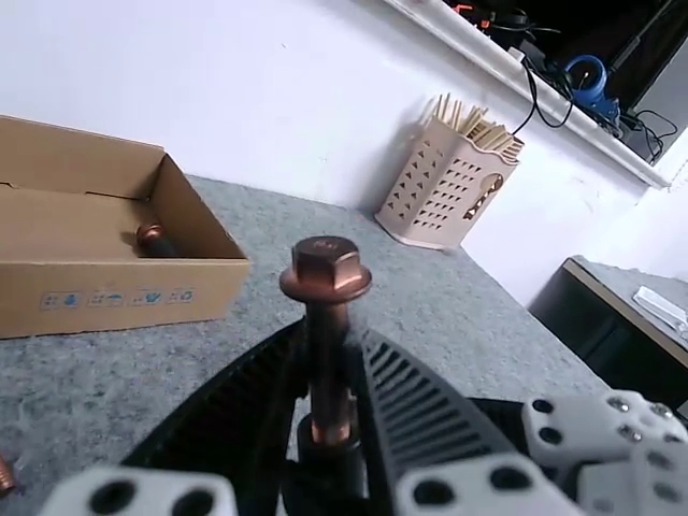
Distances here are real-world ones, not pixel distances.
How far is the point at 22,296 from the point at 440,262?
1.746 feet

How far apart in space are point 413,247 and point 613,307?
826 mm

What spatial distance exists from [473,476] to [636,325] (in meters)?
1.24

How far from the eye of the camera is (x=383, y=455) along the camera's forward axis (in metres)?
0.08

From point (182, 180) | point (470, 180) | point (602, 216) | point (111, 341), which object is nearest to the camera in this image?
point (111, 341)

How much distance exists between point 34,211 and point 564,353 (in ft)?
1.94

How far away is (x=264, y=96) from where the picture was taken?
0.50m

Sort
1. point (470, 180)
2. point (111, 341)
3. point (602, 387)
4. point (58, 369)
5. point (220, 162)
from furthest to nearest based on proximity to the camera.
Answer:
point (470, 180)
point (602, 387)
point (220, 162)
point (111, 341)
point (58, 369)

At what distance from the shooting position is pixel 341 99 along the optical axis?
0.56 metres

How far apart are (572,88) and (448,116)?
0.33 m

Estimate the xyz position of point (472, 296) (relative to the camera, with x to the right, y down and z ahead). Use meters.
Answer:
(0.165, 0.050, 0.628)

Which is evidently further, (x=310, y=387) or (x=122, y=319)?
(x=122, y=319)

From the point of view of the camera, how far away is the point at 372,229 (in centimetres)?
65.4

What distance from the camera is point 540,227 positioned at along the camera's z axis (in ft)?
3.37

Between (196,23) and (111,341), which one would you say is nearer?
(111,341)

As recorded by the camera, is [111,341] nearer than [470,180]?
Yes

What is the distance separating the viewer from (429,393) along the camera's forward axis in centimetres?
9.6

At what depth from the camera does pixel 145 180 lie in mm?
396

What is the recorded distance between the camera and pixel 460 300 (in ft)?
1.96

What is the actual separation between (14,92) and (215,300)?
24.2 cm

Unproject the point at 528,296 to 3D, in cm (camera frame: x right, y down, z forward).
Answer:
(45.9, 9.6, 121.7)

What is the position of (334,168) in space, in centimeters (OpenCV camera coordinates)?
(-1.3, -11.5, 62.1)

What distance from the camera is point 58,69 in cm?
38.6
